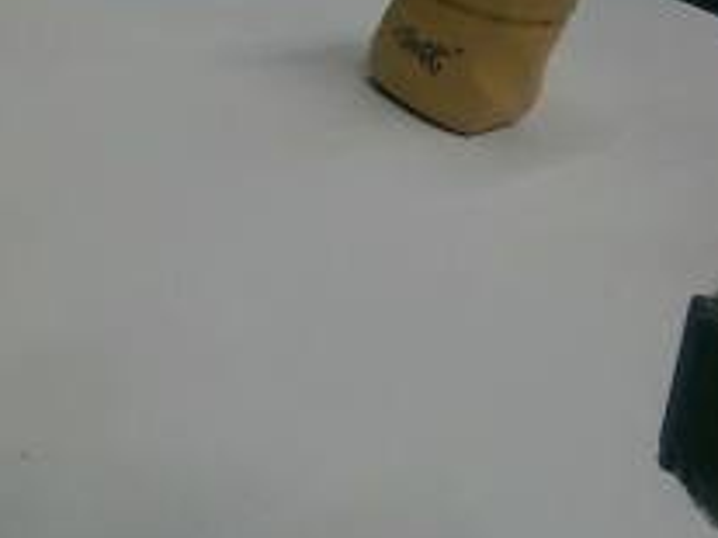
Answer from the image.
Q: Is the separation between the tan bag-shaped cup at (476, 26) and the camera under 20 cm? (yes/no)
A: No
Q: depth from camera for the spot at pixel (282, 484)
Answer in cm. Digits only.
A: 19.0
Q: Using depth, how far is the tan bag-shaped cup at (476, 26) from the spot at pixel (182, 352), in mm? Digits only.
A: 210
